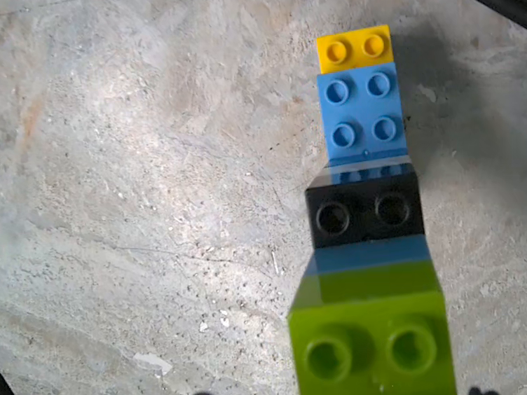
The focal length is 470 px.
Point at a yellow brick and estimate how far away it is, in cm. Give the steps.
Position in the image: (357, 49)
Opposite edges: (318, 55), (391, 42)
Size in pixels = √((391 - 318)² + (55 - 42)²) = 74 px
Real size ≈ 2.8 cm
Depth = focal length · real size / size in pixels = 470 · 2.8 / 74 = 17.8 cm
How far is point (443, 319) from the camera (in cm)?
9.2
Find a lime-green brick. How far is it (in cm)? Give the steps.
Position in the image: (366, 317)
Opposite edges: (297, 376), (450, 354)
Size in pixels = √((450 - 297)² + (376 - 354)²) = 155 px
Real size ≈ 3.0 cm
Depth = focal length · real size / size in pixels = 470 · 3.0 / 155 = 9.1 cm
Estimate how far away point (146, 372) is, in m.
0.272
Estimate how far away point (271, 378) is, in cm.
26.7
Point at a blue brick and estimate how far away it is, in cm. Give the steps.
Position in the image: (357, 95)
Opposite edges: (322, 119), (401, 107)
Size in pixels = √((401 - 322)² + (119 - 107)²) = 80 px
Real size ≈ 2.9 cm
Depth = focal length · real size / size in pixels = 470 · 2.9 / 80 = 17.0 cm
